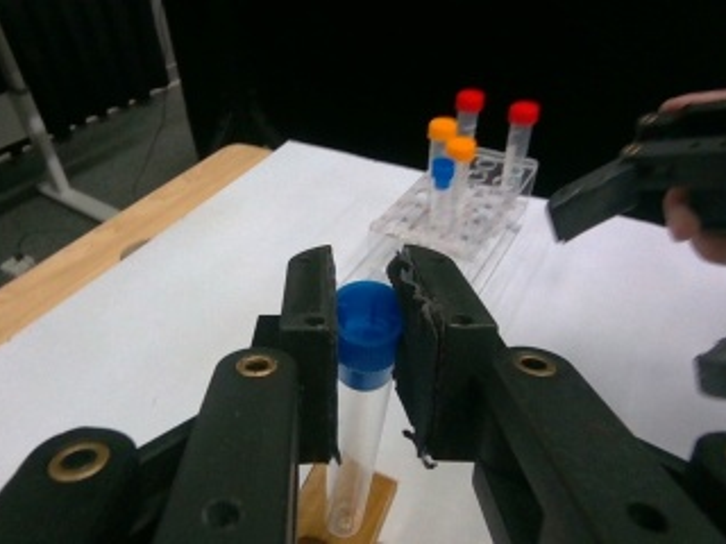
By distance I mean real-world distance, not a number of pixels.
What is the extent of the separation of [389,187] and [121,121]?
6.997 ft

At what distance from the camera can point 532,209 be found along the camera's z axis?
51.6 centimetres

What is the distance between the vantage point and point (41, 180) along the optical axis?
1.778 metres

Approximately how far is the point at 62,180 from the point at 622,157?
1.831 meters

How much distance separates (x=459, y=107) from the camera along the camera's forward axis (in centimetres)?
42.1

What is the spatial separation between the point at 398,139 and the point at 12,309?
0.918 m

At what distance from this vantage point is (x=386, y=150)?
121.8cm

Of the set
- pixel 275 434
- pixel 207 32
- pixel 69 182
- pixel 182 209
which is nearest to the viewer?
pixel 275 434

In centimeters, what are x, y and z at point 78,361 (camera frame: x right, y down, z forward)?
(-21.6, 6.8, 35.5)

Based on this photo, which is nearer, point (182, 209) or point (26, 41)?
point (182, 209)

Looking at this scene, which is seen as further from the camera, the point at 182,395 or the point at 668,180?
the point at 182,395

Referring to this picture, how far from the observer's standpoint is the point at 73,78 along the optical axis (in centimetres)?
201.7

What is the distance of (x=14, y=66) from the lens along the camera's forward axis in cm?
138.3

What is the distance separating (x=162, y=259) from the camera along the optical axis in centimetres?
45.1

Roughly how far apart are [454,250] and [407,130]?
0.851 metres

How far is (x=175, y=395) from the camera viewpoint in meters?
0.333

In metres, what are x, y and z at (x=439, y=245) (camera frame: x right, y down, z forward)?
(0.053, -0.018, 0.354)
